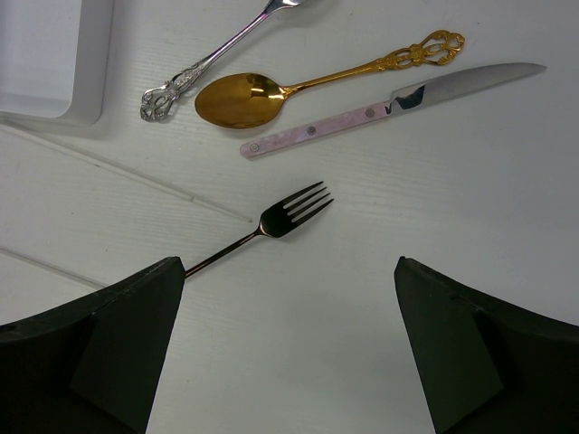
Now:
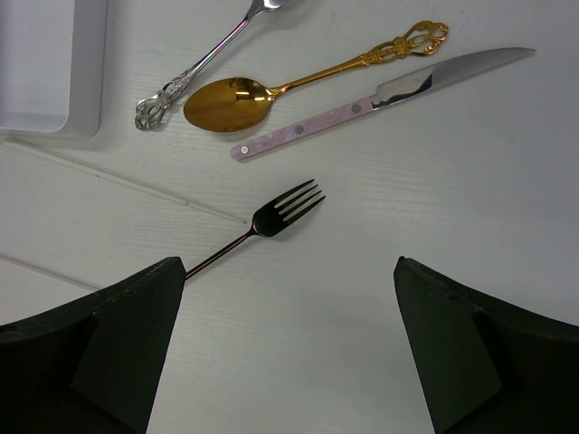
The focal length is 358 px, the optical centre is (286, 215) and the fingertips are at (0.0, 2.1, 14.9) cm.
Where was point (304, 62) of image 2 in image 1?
[319, 63]
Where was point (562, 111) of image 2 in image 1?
[567, 128]
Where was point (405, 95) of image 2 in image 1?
[418, 103]
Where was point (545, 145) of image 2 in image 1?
[548, 160]
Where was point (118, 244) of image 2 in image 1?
[116, 238]
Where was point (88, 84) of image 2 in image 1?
[93, 69]
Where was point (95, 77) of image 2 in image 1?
[100, 62]
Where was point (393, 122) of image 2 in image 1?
[405, 129]
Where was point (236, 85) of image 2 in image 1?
[254, 81]
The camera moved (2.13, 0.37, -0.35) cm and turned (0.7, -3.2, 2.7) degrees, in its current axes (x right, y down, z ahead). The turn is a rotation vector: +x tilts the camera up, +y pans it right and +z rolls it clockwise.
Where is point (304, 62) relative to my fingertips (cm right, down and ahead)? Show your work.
In image 1: (319, 63)
Lens distortion: small
Corrected for the turn = (319, 63) rotated by (-0.7, 3.2, -2.7) degrees = (332, 65)
Shift in x = 332 - 304 = 28 px
Pixels from centre = 332 - 286 = 46 px
Depth = (focal length * move right - pixels from centre * move ahead) / shift = (358 * 2.13 - 46 * (-0.35)) / 28 = (762.54 - (-16.1)) / 28 = 778.64 / 28 = 27.8 cm
Right of the camera = (x - centre x) * depth / focal length = (304 - 286) * 27.8 / 358 = 1.4 cm
Down from the camera = (y - centre y) * depth / focal length = (62 - 215) * 27.8 / 358 = -11.9 cm
From the fingertips = (right, down, depth) - fingertips = (1.4, -11.9, 27.8) - (0.0, 2.1, 14.9) = (1.4, -14.0, 12.9) cm
Would the fingertips close on that exact spot? no
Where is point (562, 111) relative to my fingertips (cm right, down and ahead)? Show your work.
In image 1: (567, 128)
Lens distortion: small
Corrected for the turn = (567, 128) rotated by (-0.7, 3.2, -2.7) degrees = (595, 114)
Shift in x = 595 - 562 = 33 px
Pixels from centre = 595 - 286 = 309 px
Depth = (focal length * move right - pixels from centre * move ahead) / shift = (358 * 2.13 - 309 * (-0.35)) / 33 = (762.54 - (-108.15)) / 33 = 870.69 / 33 = 26.4 cm
Right of the camera ~ 20.7 cm
Down from the camera ~ -7.8 cm
From the fingertips = (right, down, depth) - fingertips = (20.7, -7.8, 26.4) - (0.0, 2.1, 14.9) = (20.7, -9.9, 11.5) cm
Would the fingertips close on that exact spot? no
